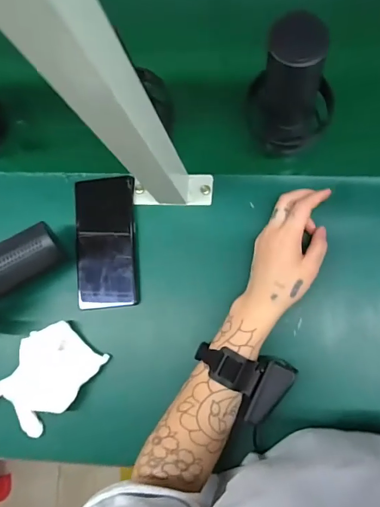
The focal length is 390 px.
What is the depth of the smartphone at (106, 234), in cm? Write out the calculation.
Edges: (104, 177), (109, 308)
Real size across the line of sight ≈ 16.3 cm
Size in pixels = √((109 − 104)² + (308 − 177)²) = 131 px
Depth = focal length × real size ÷ size in pixels = 390 × 16.3 ÷ 131 = 48.5 cm
